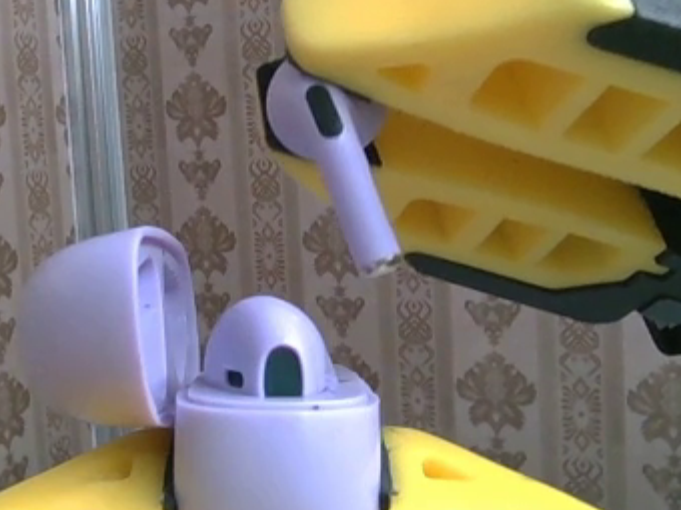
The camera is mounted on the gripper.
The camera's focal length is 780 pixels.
1. What distance is the point at <311, 487> from the camera at (centimeters)? Reply in plain English.
That's 6.8 centimeters.
2. I'd like to know the distance between the point at <579, 223> and the point at <119, 261>. Report lengths in centimeters. Reply in plain English.
I get 7.2 centimeters.
3. What depth does the camera see the point at <579, 223> at (centimeters)? Reply in plain English.
Roughly 11.8 centimeters.
4. How far apart are the point at <311, 487> and the point at <569, 457> in real space, point to point (centimeters)? Reply in plain English.
Roughly 68.7 centimeters in a straight line.
